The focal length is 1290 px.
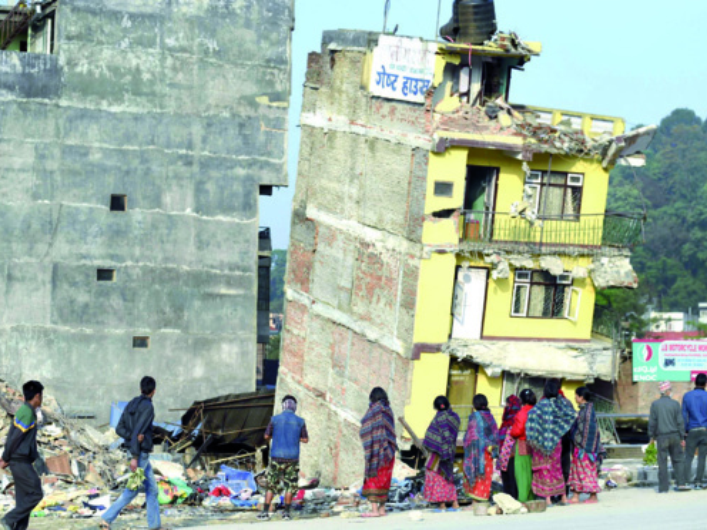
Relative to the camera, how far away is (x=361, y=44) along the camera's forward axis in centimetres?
3288

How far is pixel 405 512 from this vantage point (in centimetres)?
1871

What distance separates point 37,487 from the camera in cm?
1531

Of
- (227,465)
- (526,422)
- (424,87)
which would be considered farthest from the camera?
(227,465)

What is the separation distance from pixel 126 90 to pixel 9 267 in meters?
6.43

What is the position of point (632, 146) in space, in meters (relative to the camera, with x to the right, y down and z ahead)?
(6.98, -2.98, 32.32)

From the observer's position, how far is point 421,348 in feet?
100

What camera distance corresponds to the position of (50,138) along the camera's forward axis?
1525 inches

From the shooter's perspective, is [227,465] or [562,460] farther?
[227,465]

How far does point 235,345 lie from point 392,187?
11638 mm

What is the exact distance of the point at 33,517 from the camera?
19.3m

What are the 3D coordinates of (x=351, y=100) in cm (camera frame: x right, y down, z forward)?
(-6, -430, 3363)

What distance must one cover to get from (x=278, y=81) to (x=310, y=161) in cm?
497

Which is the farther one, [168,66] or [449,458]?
[168,66]

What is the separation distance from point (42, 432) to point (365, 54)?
1226 centimetres

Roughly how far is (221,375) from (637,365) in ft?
47.5

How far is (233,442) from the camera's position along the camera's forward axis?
120ft

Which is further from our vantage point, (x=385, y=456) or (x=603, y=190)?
(x=603, y=190)

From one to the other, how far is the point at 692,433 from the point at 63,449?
14.9 m

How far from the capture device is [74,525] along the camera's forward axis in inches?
725

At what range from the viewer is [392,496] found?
21.7 m

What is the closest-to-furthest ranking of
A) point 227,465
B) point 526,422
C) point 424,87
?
point 526,422, point 424,87, point 227,465

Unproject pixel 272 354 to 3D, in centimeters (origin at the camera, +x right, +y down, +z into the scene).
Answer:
(-485, 537, 7752)
